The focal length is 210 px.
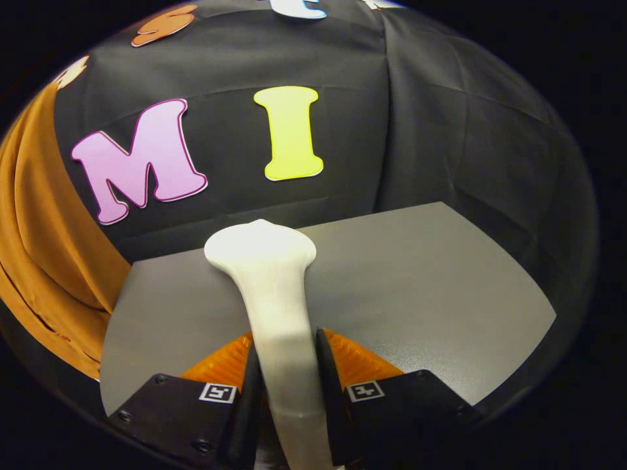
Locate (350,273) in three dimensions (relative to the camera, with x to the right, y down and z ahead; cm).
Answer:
(3.6, 4.2, 20.2)

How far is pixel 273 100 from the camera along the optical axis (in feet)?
1.471

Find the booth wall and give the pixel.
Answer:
[457, 130]

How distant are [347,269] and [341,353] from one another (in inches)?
4.36

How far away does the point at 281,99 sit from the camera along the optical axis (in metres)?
0.452

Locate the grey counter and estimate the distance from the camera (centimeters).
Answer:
[431, 287], 18.7 centimeters

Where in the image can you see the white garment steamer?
(273,287)

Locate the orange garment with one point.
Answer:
(39, 248)

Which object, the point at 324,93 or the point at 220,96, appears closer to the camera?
the point at 220,96

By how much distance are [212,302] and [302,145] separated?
0.533 metres

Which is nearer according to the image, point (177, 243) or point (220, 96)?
point (220, 96)

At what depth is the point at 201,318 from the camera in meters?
0.160

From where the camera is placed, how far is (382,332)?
15.0cm

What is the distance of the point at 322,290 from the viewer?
18.6cm

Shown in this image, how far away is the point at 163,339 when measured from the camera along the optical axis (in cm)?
13.5

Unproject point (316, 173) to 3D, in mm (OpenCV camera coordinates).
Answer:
(12, -216, 630)

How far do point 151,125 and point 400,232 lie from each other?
1.897ft

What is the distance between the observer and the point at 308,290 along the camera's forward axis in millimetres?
186

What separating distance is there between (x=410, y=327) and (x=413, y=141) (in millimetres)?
665

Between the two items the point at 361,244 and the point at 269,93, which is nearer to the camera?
the point at 361,244

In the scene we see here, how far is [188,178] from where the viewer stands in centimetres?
47.3
